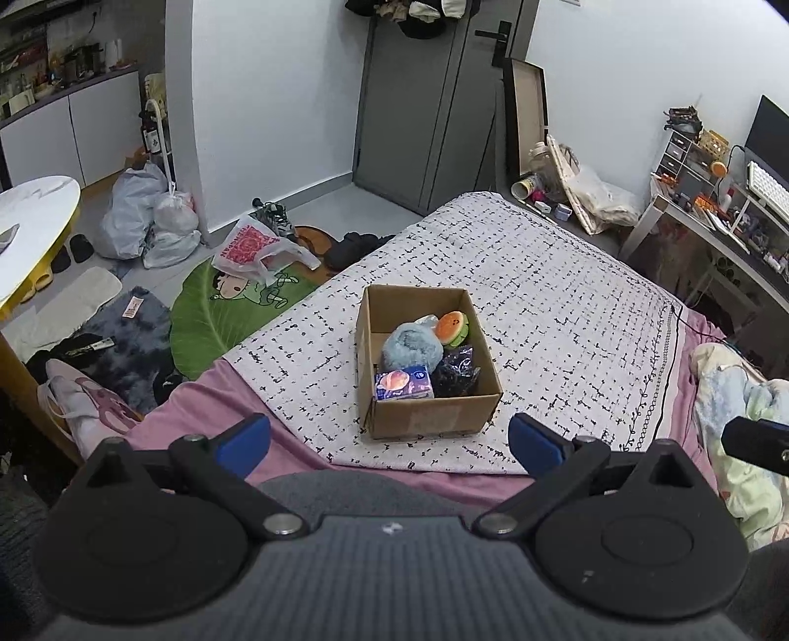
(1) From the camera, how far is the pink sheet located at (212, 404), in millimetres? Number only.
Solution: 451
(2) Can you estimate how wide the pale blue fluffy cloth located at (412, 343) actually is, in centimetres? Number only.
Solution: 8.2
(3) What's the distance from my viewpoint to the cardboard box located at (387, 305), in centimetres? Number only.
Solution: 55.5
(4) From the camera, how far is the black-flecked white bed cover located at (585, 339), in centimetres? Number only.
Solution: 62.2
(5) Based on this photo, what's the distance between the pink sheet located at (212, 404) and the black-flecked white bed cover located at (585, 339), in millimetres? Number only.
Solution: 637
